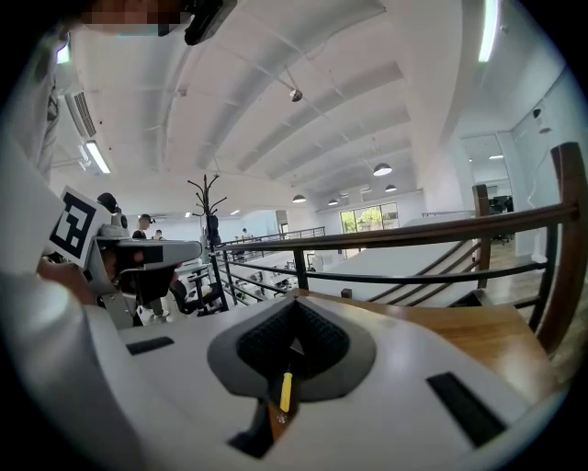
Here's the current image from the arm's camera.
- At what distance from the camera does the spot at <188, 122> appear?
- 2164mm
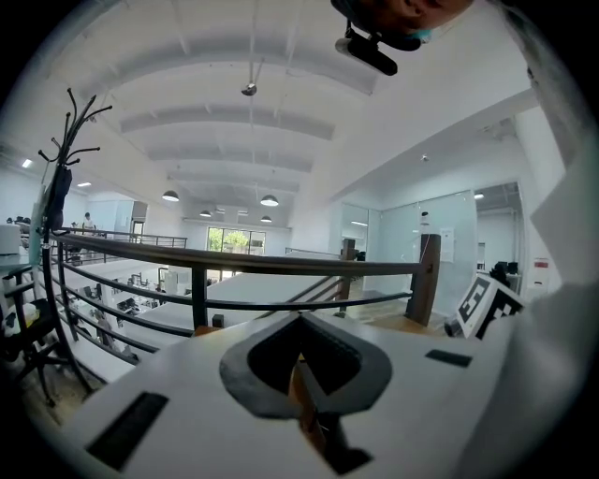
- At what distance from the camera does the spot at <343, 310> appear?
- 2428mm
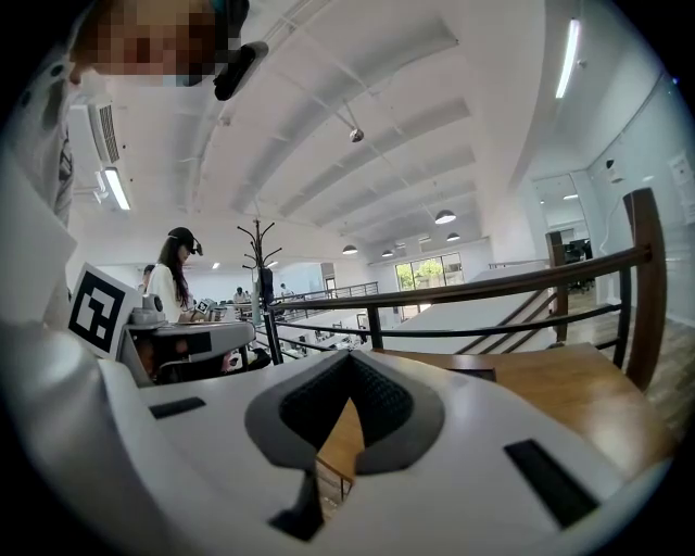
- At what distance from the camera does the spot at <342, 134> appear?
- 2560mm
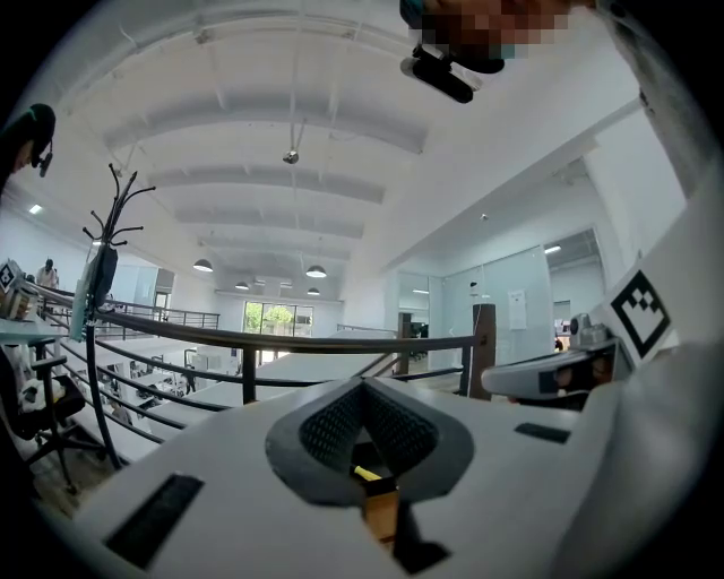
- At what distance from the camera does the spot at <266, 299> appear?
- 6079mm
